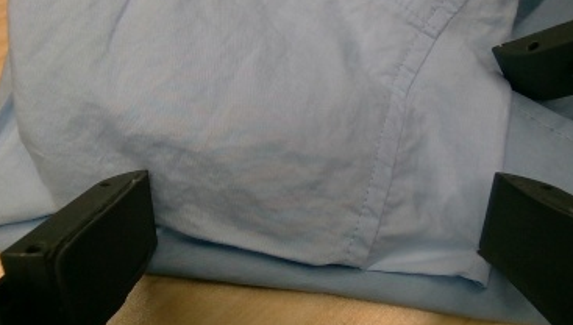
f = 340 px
At what distance from the camera does the shirt seen at (253,136) appear?
A: 0.402m
B: 0.185m
C: 0.875m
D: 0.085m
Answer:
D
Could you estimate how far the point at (203,103) is from the camera?
A: 0.029m
B: 0.087m
C: 0.051m
D: 0.017m
Answer:
B
Depth estimate for the point at (551,125), please.
A: 0.217m
B: 0.101m
Answer:
B
Tell me the distance between the point at (492,232) and the point at (291,163).
A: 0.052m
B: 0.025m
C: 0.012m
Answer:
A
How far from the shirt seen at (253,136) is the point at (291,178), in m?
Answer:
0.014m
In the actual world, the point at (233,69) is how far from the point at (392,114)?
A: 0.021m
B: 0.046m
Answer:
B
What's the distance from my viewpoint to the point at (291,163)?
A: 0.054m
B: 0.085m
Answer:
B
please estimate depth for the point at (291,178)
A: 0.085m
B: 0.060m
Answer:
A
